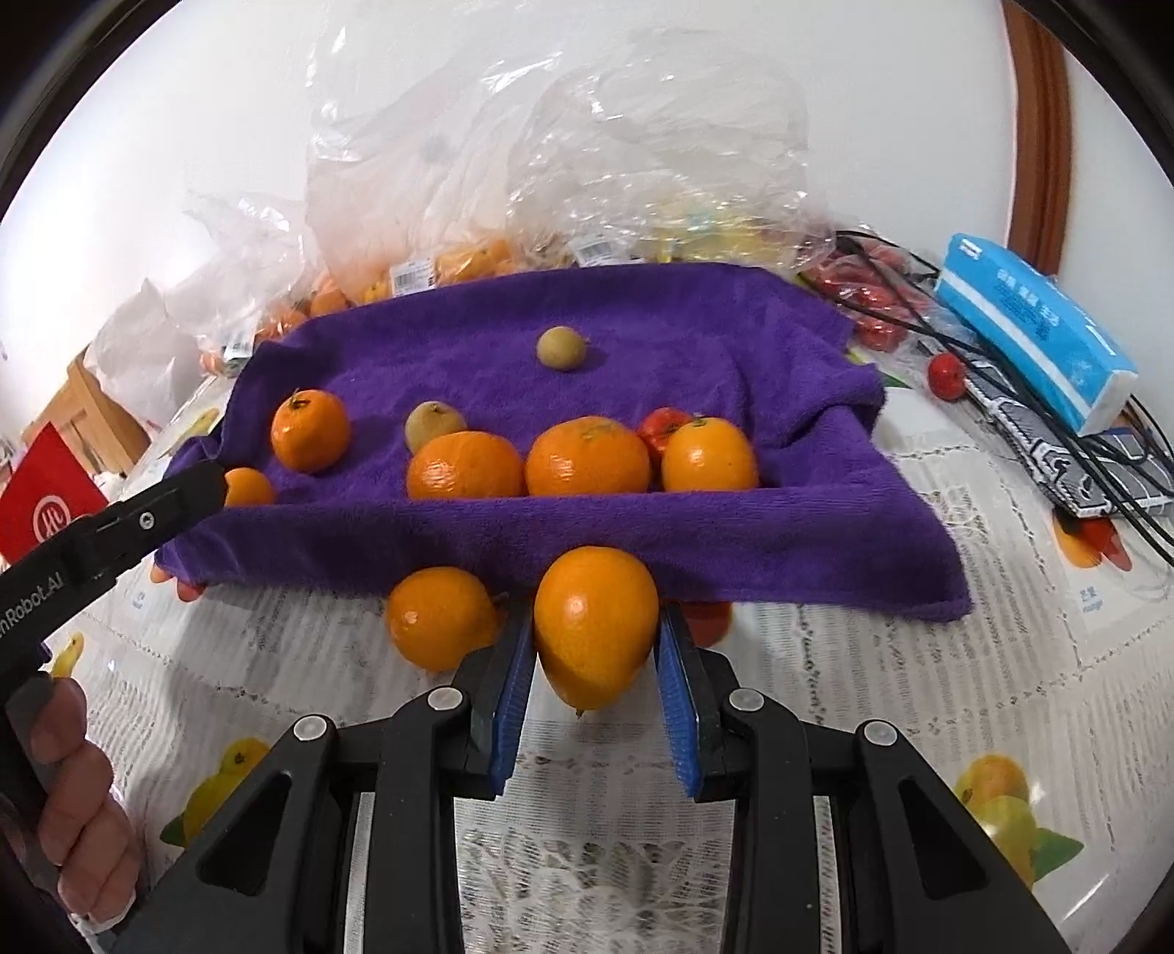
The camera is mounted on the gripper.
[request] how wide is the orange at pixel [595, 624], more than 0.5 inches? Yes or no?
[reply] Yes
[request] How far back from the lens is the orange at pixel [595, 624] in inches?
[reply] 4.0 inches
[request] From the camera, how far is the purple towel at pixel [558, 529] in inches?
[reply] 5.0 inches
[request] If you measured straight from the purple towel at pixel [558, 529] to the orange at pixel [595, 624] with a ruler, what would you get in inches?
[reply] 1.4 inches
